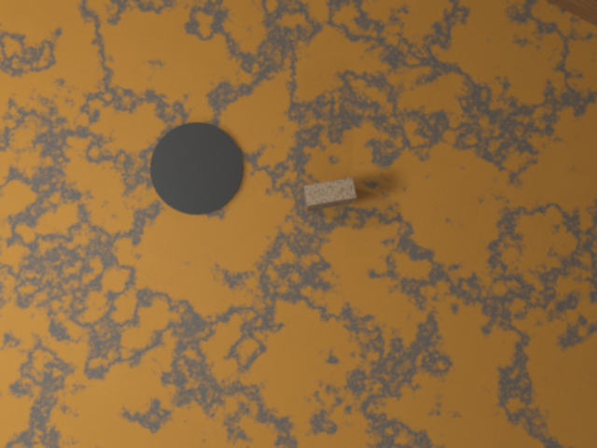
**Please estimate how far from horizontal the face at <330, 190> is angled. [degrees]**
0°

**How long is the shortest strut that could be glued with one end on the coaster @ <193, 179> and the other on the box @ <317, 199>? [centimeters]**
7.1 cm

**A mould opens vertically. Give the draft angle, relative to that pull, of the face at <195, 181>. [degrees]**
90°

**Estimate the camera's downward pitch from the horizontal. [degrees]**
86°

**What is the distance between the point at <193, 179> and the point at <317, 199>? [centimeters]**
15.1 cm

